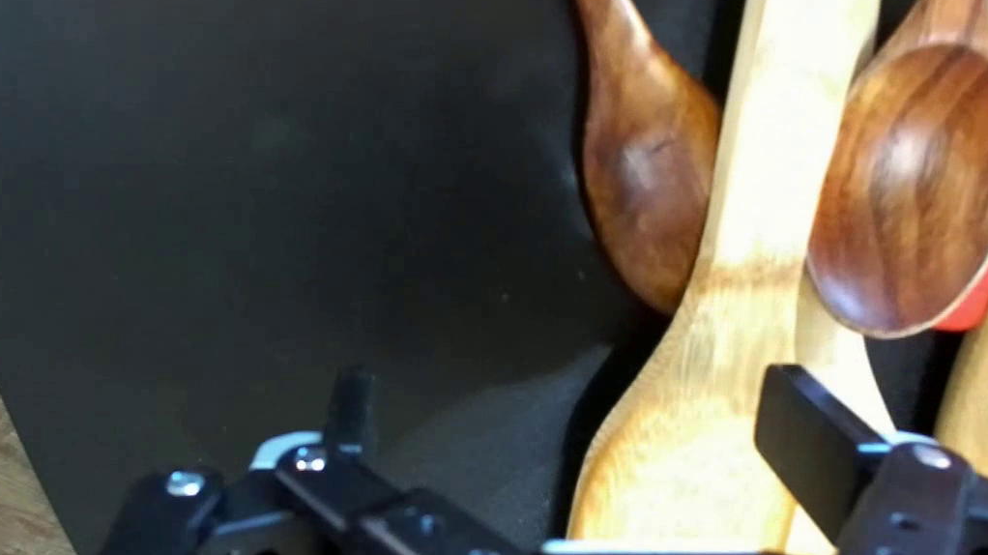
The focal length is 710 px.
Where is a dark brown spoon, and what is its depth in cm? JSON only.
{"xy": [652, 171], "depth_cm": 16.6}
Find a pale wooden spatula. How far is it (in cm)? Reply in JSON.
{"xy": [714, 413], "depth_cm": 17.6}
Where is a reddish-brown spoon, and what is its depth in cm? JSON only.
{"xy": [919, 191], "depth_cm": 15.4}
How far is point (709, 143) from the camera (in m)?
0.163
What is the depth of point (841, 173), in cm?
15.8
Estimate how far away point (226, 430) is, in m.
0.199
